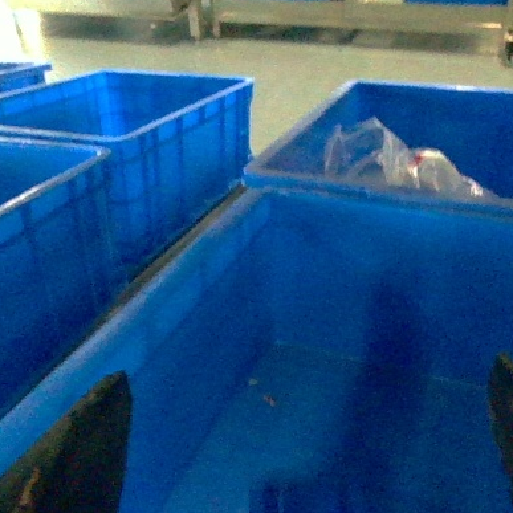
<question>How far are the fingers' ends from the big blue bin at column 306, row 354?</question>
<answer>~39.6 cm</answer>
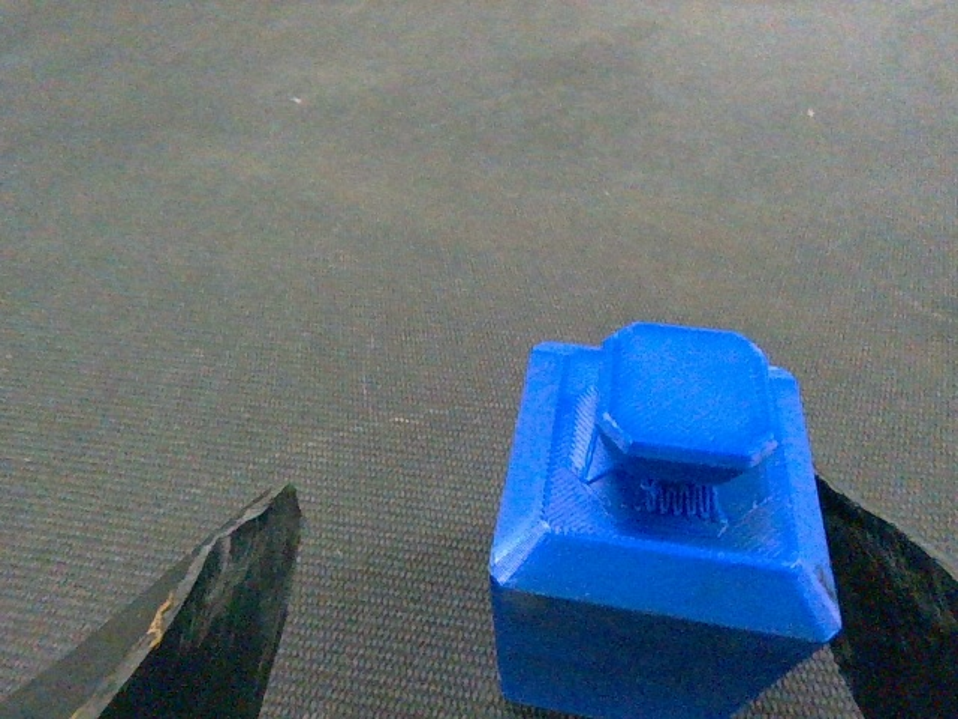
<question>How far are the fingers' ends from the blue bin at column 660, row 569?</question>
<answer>~3.0 cm</answer>
